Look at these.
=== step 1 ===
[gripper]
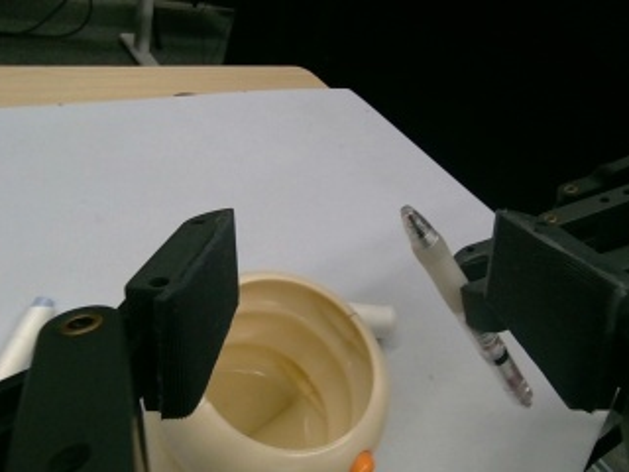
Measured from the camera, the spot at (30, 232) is 289 millimetres away.
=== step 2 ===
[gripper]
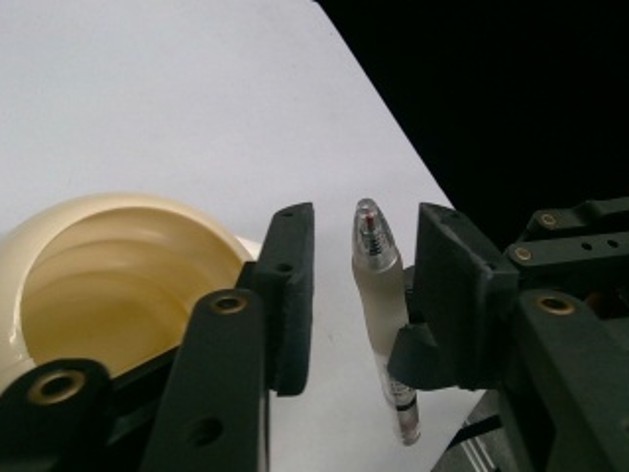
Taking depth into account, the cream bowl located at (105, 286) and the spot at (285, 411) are 128 millimetres apart.
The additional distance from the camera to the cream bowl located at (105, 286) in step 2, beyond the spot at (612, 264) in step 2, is 90 millimetres.
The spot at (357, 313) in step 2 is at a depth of 338 millimetres.
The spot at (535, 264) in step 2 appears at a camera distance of 129 millimetres.
